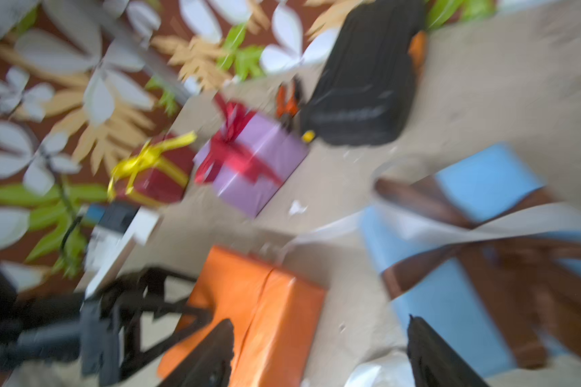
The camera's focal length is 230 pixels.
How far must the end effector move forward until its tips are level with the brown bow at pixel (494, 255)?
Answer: 2.3 inches
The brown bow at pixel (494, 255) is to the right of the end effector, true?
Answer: Yes
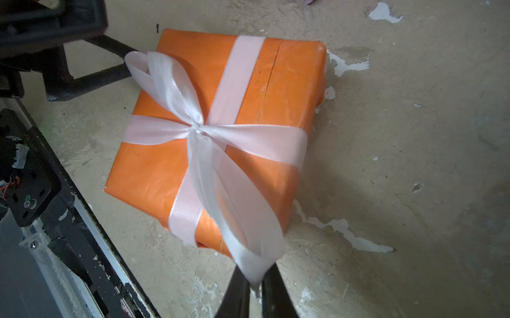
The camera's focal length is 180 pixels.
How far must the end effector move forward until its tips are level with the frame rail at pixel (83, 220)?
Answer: 4.3 inches
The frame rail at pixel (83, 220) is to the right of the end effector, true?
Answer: No
